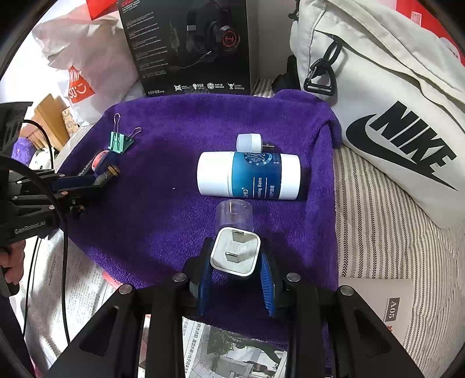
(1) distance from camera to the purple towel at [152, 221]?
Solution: The distance from the camera to the purple towel at [152, 221] is 14.5 cm.
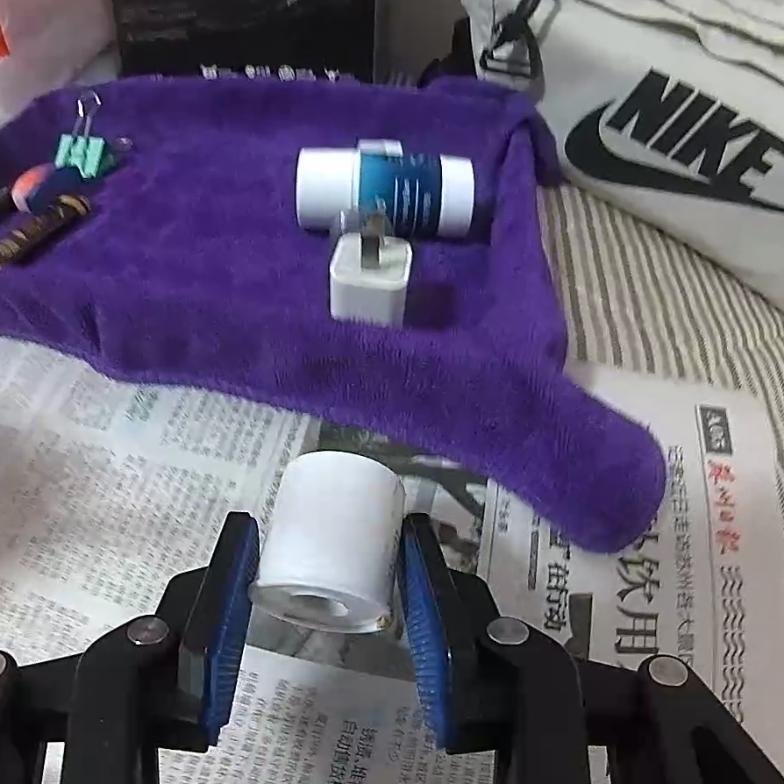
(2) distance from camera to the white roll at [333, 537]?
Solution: The distance from the camera to the white roll at [333, 537] is 10.4 cm.
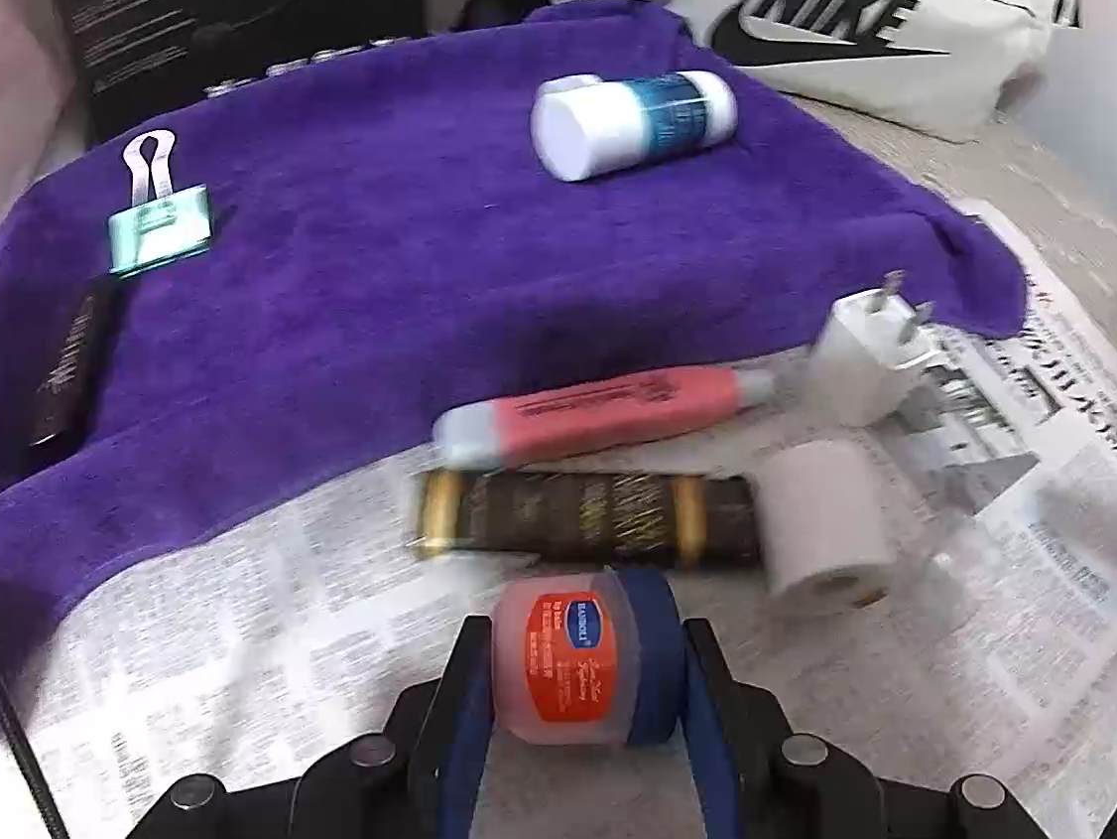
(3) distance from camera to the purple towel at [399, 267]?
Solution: The distance from the camera to the purple towel at [399, 267] is 18.2 cm.
